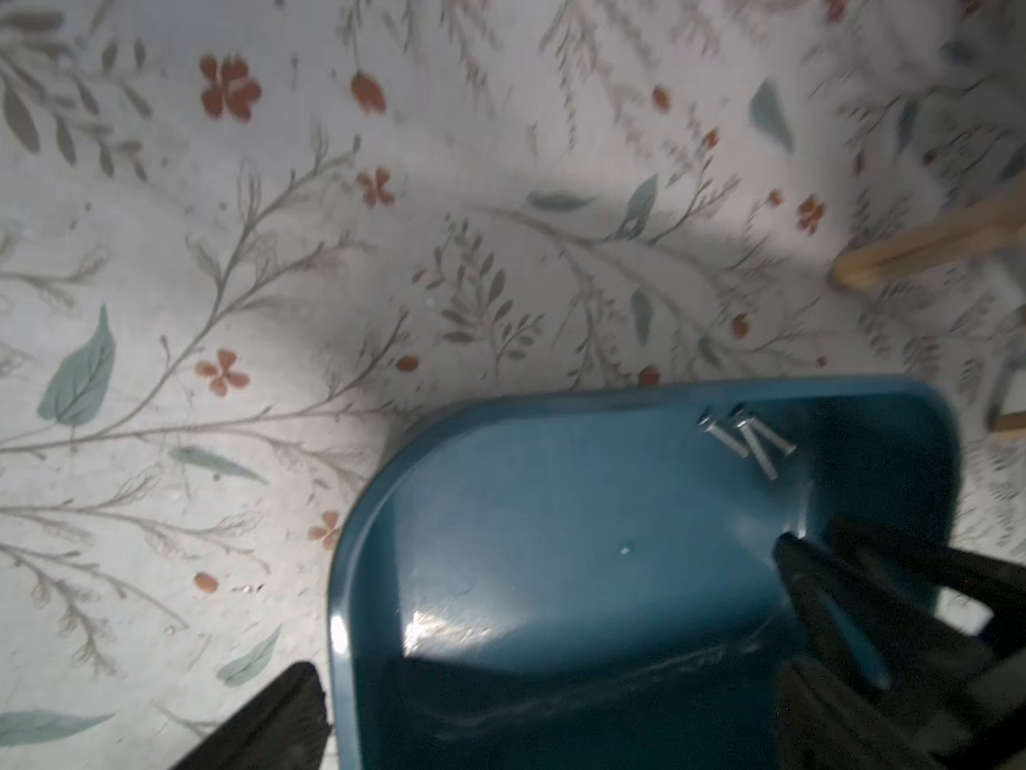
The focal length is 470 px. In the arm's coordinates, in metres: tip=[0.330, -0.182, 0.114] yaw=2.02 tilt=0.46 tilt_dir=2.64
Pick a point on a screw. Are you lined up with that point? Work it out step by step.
Screw: at (711, 428)
Where the gripper would land: (448, 501)
Error right in the picture ~ 0.126 m
Error up in the picture ~ 0.018 m
Picture right, in the arm's axes = (cos(yaw), sin(yaw)) = (cos(2.02), sin(2.02)) = (-0.434, 0.901)
Picture up, in the arm's axes = (-sin(yaw), cos(yaw)) = (-0.901, -0.434)
Move = error right * picture right + error up * picture up = 0.126 * (-0.434, 0.901) + 0.018 * (-0.901, -0.434) = (-0.071, 0.106) m
Goal = tip + move = (0.330, -0.182) + (-0.071, 0.106) = (0.259, -0.076) m
Length of the move = sqrt((-0.071)**2 + 0.106**2) = 0.128 m
Lined up (within 0.02 m)? 0.128 >= 0.02, so no
